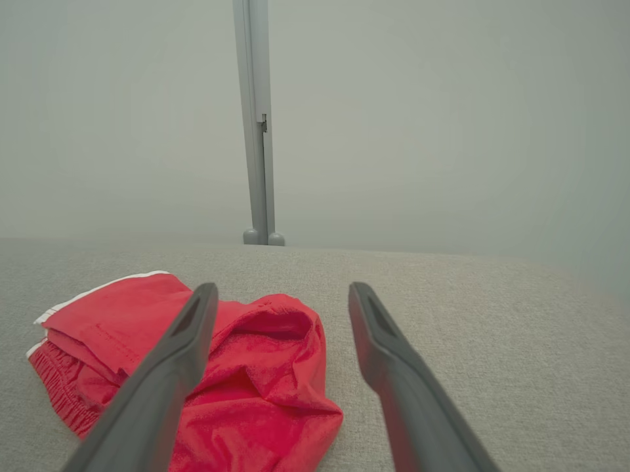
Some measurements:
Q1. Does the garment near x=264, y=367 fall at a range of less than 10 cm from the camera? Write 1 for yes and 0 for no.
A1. 0

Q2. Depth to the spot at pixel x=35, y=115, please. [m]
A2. about 0.693 m

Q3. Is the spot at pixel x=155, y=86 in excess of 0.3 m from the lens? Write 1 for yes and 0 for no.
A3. 1

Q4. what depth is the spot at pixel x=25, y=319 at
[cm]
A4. about 28.9 cm

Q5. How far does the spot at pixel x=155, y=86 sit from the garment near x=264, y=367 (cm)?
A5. about 67.6 cm

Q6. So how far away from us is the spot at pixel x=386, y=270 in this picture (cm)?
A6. about 41.8 cm

